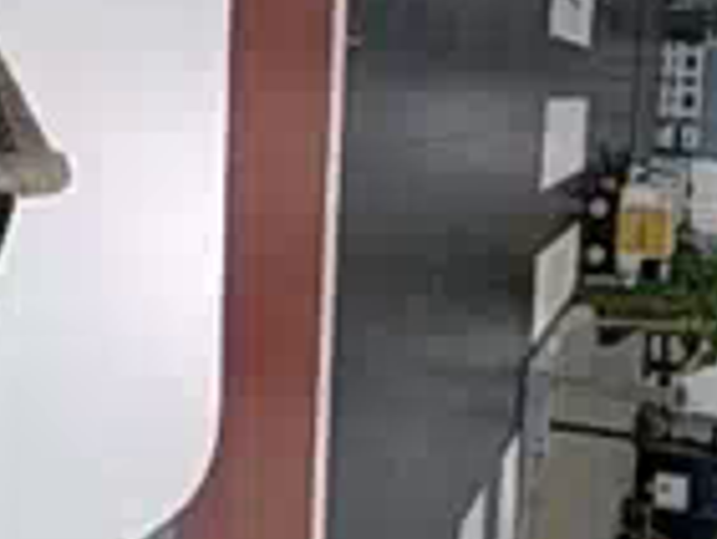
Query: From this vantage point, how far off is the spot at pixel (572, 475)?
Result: 864.6 centimetres
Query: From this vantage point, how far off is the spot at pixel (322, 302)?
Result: 318.8 centimetres
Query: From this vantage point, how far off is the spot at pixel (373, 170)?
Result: 352.8 centimetres
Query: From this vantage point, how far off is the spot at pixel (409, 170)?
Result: 390.9 centimetres
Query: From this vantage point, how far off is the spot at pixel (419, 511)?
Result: 447.3 centimetres
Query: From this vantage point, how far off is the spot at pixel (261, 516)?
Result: 292.0 centimetres
